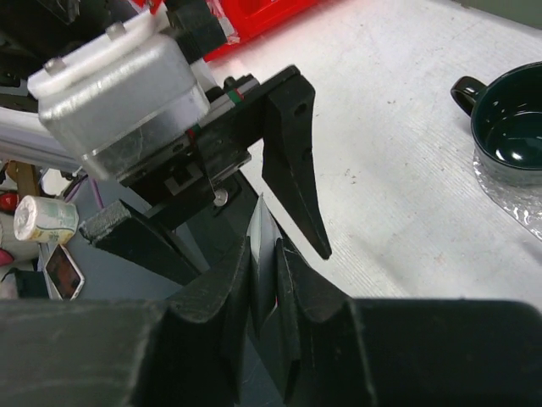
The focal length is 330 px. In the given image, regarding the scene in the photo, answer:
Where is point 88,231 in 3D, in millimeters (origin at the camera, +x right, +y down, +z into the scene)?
(-73, 12, 134)

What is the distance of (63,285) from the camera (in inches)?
29.74

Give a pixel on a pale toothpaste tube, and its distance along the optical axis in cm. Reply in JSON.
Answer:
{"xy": [262, 227], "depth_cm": 13.0}

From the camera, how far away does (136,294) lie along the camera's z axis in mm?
617

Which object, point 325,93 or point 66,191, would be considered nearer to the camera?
point 325,93

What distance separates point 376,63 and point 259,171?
219 millimetres

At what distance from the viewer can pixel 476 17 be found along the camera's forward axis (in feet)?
1.219

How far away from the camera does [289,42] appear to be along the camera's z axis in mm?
518

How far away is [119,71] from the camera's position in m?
0.092

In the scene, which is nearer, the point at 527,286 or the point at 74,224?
the point at 527,286

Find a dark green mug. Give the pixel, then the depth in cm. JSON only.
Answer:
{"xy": [508, 127], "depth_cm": 32.9}

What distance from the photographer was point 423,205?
371mm

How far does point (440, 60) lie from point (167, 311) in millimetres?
444

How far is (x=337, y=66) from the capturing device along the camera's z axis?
0.463 meters

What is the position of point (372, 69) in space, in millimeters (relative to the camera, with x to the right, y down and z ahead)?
(134, -174, 433)

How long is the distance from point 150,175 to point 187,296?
0.338ft

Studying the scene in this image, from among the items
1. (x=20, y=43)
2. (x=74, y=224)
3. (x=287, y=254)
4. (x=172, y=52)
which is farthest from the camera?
(x=74, y=224)

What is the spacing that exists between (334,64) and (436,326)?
486 mm

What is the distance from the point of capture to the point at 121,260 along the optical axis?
26.00 inches
